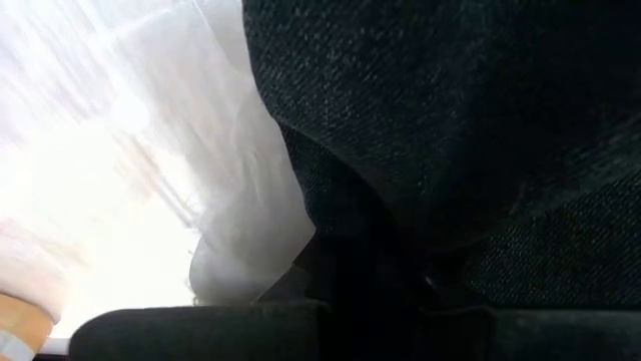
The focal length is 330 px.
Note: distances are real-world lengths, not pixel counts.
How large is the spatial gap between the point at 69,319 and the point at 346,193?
0.835ft

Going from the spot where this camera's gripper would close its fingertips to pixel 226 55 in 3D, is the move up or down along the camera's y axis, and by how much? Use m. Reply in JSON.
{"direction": "up", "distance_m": 0.052}

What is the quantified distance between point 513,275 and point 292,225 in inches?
3.00

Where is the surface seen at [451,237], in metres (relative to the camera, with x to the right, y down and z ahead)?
(0.038, 0.016, 0.096)

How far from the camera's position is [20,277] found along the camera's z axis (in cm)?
19.6

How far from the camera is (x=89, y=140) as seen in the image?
4.36 inches

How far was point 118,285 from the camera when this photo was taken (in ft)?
0.606

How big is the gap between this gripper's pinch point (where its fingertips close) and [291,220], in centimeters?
2.6

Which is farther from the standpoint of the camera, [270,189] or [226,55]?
[270,189]

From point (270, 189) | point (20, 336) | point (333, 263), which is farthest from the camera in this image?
point (20, 336)

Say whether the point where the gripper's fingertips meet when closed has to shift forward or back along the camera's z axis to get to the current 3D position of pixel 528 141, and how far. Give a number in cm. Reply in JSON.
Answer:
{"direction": "back", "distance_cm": 3.2}

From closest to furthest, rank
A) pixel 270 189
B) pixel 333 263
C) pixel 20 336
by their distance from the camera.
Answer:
pixel 333 263 < pixel 270 189 < pixel 20 336

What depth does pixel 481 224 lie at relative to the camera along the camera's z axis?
0.091m

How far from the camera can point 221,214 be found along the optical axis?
0.418ft

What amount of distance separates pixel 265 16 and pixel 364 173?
4.8 centimetres

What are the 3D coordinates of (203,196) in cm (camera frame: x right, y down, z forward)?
(-4.5, 0.5, 12.2)

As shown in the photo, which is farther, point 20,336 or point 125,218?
point 20,336

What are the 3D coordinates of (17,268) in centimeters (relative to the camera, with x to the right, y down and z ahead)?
(-17.9, 5.0, 18.8)

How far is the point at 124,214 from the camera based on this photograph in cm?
13.7

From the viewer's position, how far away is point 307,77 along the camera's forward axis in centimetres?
8.0

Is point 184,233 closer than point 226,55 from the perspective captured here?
No

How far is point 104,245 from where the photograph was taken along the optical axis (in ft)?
0.514

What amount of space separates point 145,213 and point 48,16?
0.076 metres

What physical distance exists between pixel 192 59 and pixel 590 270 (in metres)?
0.128

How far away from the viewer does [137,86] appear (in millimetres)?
93

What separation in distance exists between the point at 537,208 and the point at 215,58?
0.303 feet

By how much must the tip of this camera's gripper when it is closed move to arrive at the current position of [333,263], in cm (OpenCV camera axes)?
(-0.8, 0.0, -3.3)
